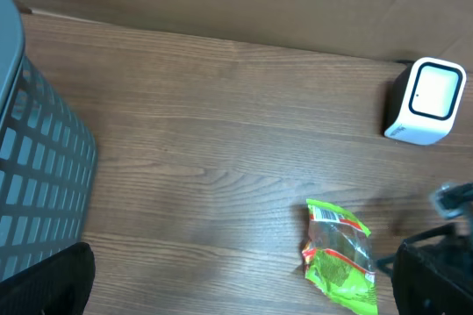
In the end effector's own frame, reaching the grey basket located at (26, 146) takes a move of 8.2 inches left, 1.5 inches down and 7.1 inches forward.
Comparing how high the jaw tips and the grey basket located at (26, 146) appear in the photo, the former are lower.
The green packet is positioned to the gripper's right.
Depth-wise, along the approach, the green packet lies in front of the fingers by 9.7 inches.
